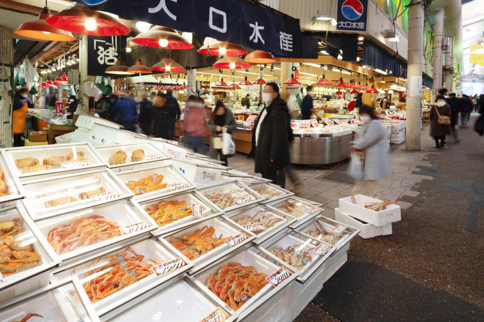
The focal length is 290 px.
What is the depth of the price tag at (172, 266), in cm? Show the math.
Opposite edges: (153, 272), (186, 261)
True span ≈ 21.8 cm
Apparent span = sqrt((186 - 153)^2 + (272 - 261)^2) = 35 px
Distance from the camera = focal length * true span / apparent span = 290 * 21.8 / 35 = 180.6 cm
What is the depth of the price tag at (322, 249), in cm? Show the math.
Opposite edges: (316, 253), (327, 244)
True span ≈ 13.4 cm
Apparent span = sqrt((327 - 316)^2 + (253 - 244)^2) = 14 px
Distance from the camera = focal length * true span / apparent span = 290 * 13.4 / 14 = 277.6 cm
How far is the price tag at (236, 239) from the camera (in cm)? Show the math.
Opposite edges: (224, 242), (248, 237)
True span ≈ 20.2 cm
Apparent span = sqrt((248 - 224)^2 + (242 - 237)^2) = 25 px
Distance from the camera = focal length * true span / apparent span = 290 * 20.2 / 25 = 234.3 cm
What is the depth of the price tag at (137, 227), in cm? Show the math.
Opposite edges: (121, 231), (149, 223)
True span ≈ 20.4 cm
Apparent span = sqrt((149 - 121)^2 + (231 - 223)^2) = 29 px
Distance from the camera = focal length * true span / apparent span = 290 * 20.4 / 29 = 204.0 cm
